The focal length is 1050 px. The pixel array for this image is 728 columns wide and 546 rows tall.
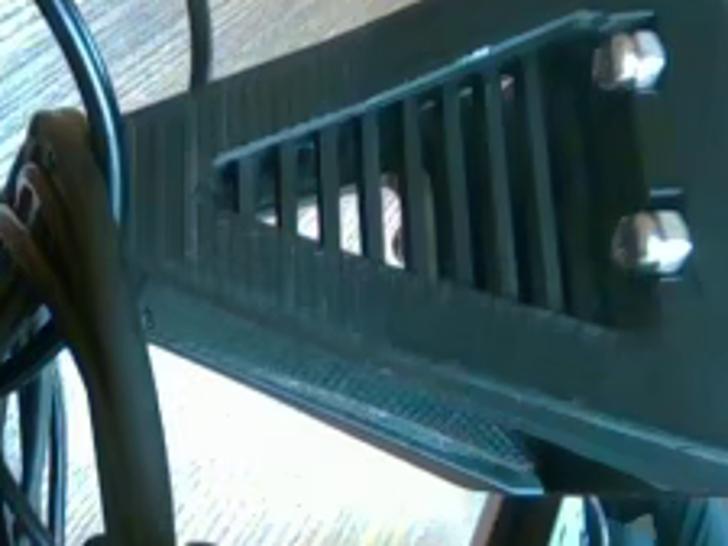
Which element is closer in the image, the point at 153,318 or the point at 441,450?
the point at 153,318

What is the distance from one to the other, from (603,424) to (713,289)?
0.060 ft

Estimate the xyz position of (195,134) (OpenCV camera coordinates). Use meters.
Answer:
(-0.020, -0.016, 0.120)

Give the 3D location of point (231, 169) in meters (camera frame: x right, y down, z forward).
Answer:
(-0.016, -0.012, 0.122)

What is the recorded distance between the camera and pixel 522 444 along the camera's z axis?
154 mm

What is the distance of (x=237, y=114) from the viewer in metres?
0.121

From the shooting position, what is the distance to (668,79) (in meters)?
0.123

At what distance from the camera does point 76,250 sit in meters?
0.111

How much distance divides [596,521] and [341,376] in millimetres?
482

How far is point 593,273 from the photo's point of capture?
4.86 inches

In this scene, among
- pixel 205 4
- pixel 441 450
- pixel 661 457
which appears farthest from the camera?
pixel 205 4

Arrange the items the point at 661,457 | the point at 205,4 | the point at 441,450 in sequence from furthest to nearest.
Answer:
the point at 205,4, the point at 441,450, the point at 661,457

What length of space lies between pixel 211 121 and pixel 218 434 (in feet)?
0.557

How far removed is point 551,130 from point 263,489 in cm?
20.2

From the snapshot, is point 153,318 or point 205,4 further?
point 205,4

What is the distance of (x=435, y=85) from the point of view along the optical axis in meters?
0.125

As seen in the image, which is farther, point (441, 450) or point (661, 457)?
point (441, 450)

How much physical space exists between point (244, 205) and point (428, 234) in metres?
0.021

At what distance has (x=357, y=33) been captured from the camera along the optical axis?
12.4 centimetres

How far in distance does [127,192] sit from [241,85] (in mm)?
18

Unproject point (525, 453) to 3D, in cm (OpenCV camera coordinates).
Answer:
(2.2, 2.6, 15.9)

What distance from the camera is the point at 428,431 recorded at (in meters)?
0.157

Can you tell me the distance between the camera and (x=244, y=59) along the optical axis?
28.0 centimetres
